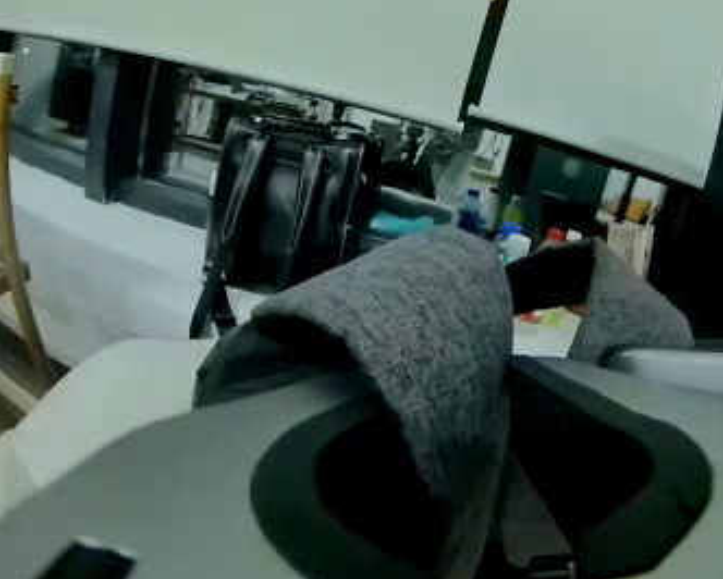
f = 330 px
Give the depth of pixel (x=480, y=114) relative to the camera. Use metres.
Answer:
roughly 0.52 metres
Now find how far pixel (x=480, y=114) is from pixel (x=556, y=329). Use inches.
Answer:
roughly 19 inches
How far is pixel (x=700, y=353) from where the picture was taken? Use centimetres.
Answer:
roughly 8 centimetres
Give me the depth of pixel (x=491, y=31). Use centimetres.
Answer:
roughly 44 centimetres
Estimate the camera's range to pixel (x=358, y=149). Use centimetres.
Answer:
roughly 53 centimetres
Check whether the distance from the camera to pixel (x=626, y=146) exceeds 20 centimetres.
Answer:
yes
